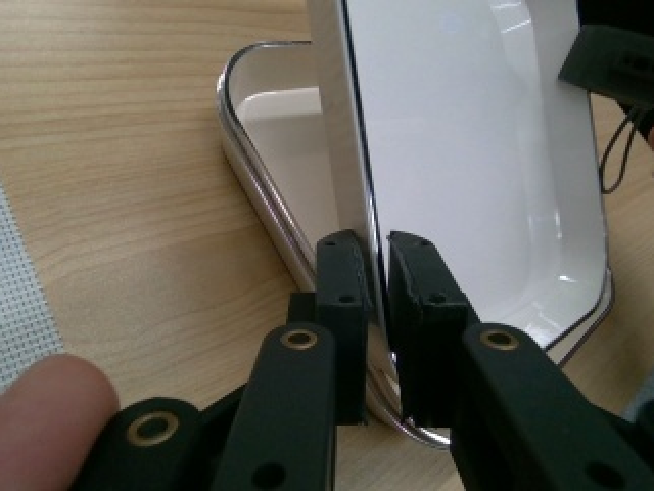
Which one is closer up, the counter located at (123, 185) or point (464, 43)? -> Looks like the counter located at (123, 185).
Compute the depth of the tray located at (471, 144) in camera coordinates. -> Looks like 0.174 meters.
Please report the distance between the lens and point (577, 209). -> Depth: 0.196 meters.
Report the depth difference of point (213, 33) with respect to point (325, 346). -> Roughly 0.118 meters.
